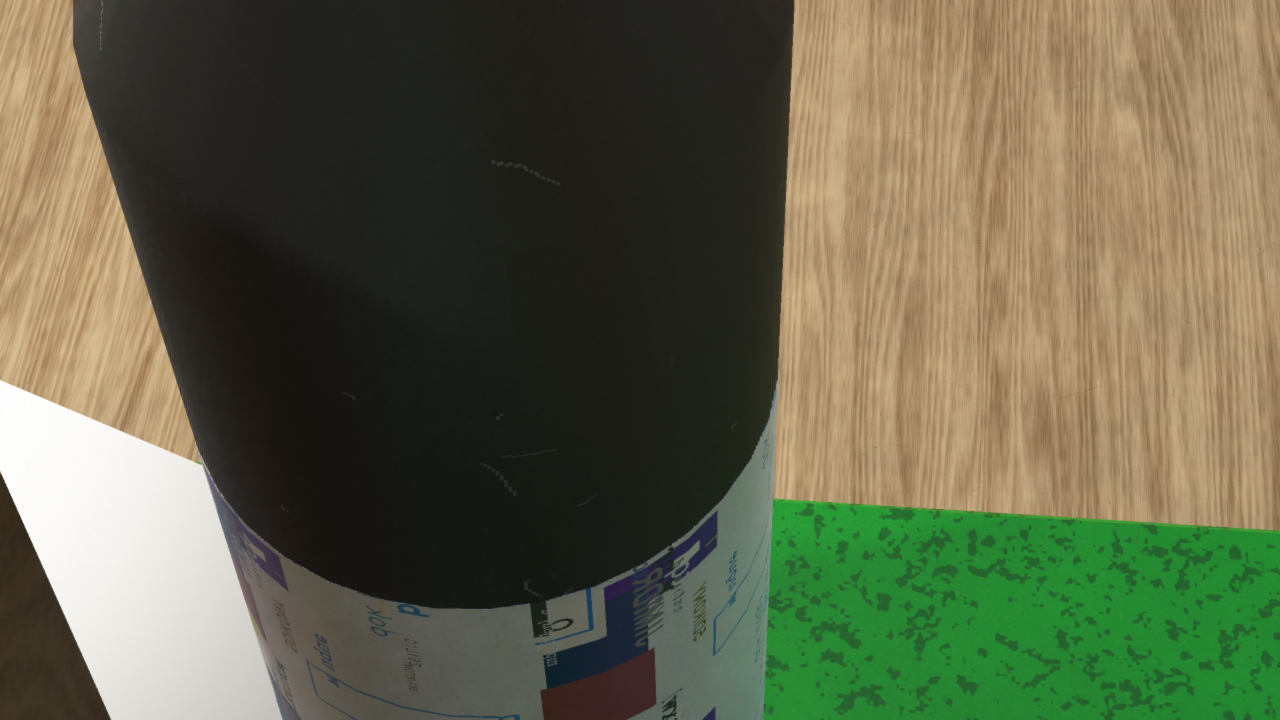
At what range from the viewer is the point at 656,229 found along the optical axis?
27.4cm

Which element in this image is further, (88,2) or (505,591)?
(505,591)

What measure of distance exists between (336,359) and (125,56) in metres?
0.043

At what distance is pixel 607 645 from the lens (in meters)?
0.344

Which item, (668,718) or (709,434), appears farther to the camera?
(668,718)

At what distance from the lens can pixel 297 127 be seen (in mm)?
259

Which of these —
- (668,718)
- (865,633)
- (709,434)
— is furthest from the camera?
(865,633)

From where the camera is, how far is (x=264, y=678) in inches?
19.52

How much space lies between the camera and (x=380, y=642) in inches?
13.36

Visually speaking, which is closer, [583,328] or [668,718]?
[583,328]

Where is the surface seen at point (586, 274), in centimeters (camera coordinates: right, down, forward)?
(-0.6, -1.0, 27.2)

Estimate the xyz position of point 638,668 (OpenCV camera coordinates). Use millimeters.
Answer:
(0, 46, 354)

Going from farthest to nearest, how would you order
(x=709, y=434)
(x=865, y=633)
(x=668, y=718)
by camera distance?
(x=865, y=633) > (x=668, y=718) > (x=709, y=434)

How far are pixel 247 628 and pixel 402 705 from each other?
0.156 meters

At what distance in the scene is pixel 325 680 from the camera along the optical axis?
14.20 inches

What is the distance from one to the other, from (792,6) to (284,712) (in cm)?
17.3

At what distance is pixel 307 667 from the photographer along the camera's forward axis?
0.362 metres

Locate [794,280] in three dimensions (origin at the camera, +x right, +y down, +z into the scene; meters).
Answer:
(0.099, -0.051, 1.519)

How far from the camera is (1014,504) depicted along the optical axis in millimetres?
1418

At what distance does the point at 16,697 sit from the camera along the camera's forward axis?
0.305 metres

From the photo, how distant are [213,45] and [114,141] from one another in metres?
0.023

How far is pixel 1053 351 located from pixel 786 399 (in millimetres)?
171

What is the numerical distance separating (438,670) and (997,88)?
4.319ft
